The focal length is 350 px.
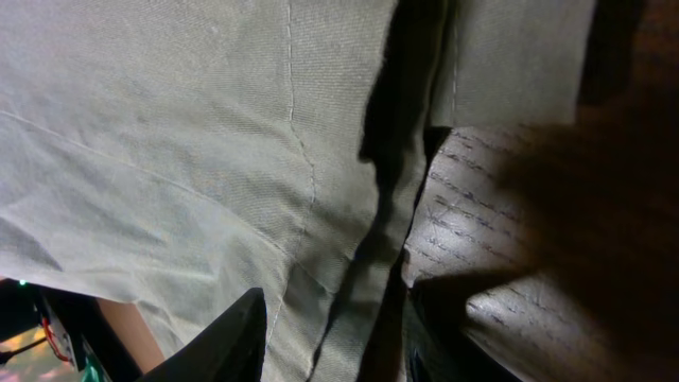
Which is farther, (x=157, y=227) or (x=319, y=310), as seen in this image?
(x=157, y=227)

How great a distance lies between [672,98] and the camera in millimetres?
53

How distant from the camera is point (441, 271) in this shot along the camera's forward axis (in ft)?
0.283

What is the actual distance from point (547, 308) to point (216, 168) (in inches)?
3.93

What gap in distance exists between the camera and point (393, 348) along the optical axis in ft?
0.341

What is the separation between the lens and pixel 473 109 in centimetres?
7.0

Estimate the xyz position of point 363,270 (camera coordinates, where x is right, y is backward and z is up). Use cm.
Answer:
(0.8, -9.8, -2.3)

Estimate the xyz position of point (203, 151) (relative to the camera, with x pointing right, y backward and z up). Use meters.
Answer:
(-0.044, -0.114, 0.013)

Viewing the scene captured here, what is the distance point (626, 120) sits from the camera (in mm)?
56

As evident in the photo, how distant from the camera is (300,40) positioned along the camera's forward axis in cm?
7.8

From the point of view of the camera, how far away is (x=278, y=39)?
0.081 metres

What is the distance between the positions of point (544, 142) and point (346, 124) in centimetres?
4.1

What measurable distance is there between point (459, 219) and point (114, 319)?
1.157 ft

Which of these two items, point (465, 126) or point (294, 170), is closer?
point (465, 126)

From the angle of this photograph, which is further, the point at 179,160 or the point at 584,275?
the point at 179,160

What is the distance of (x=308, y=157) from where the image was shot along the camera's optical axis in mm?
93

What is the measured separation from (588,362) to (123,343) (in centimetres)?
36.9
